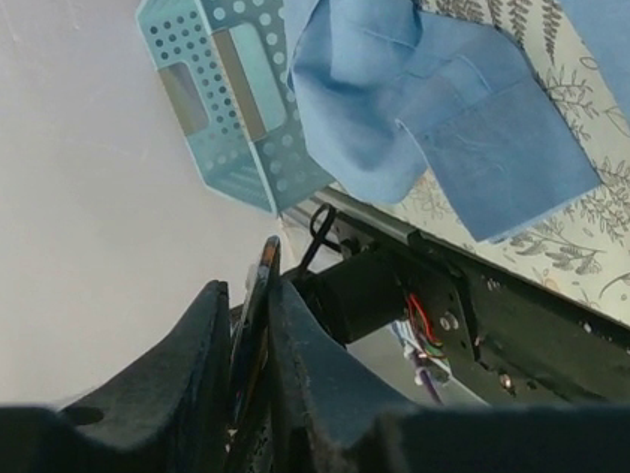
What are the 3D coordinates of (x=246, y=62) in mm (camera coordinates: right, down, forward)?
(-50, -125, 457)

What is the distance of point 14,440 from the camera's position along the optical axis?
3.1cm

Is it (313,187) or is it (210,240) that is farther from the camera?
(210,240)

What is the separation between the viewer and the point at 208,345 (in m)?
0.101

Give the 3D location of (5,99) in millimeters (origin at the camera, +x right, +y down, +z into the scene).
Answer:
(-330, -146, 655)

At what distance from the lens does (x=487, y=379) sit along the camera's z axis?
18.65 inches

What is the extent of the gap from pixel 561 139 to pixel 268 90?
23.2cm

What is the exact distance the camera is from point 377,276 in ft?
1.686

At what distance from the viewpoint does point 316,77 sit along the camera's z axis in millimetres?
375

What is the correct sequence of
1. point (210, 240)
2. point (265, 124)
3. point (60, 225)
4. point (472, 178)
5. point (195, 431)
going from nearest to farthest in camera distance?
1. point (195, 431)
2. point (472, 178)
3. point (265, 124)
4. point (60, 225)
5. point (210, 240)

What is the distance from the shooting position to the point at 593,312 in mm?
340

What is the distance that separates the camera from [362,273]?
513 mm

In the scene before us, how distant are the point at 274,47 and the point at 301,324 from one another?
0.387m

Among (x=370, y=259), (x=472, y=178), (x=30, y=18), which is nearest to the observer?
(x=472, y=178)

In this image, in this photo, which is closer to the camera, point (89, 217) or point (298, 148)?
point (298, 148)

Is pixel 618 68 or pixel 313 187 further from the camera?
pixel 313 187

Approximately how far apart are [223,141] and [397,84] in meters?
0.411

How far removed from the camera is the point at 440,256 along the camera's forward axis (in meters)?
0.464

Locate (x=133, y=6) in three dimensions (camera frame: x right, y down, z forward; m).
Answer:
(-0.200, -0.253, 0.687)

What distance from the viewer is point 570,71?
280mm

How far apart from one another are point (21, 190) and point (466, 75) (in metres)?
0.553

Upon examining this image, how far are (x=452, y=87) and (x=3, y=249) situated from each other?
1.896 feet

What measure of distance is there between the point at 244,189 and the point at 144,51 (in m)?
0.215
